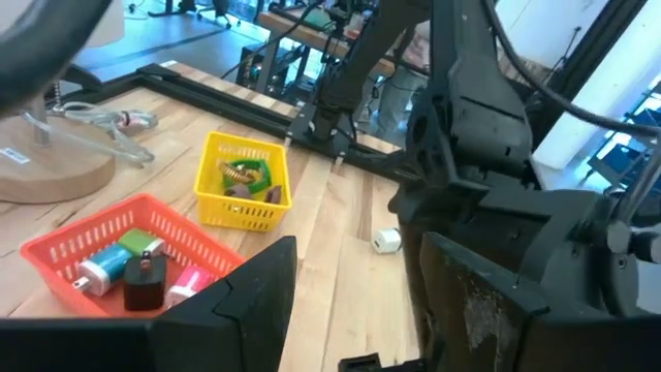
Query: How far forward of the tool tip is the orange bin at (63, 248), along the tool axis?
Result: 5.9 inches
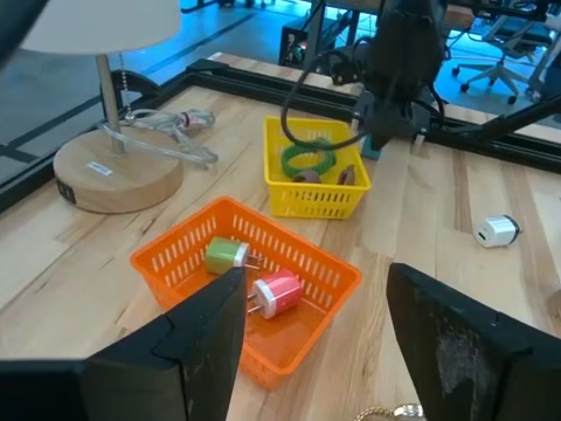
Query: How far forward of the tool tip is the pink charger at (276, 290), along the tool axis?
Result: 7.1 inches
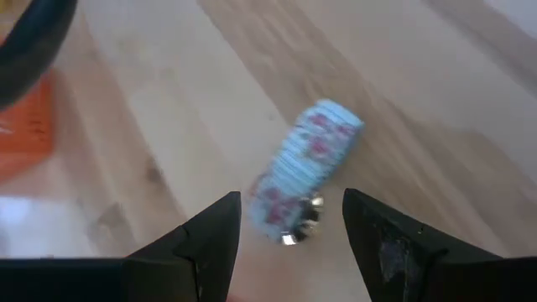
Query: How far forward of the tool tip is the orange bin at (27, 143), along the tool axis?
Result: 3.9 inches
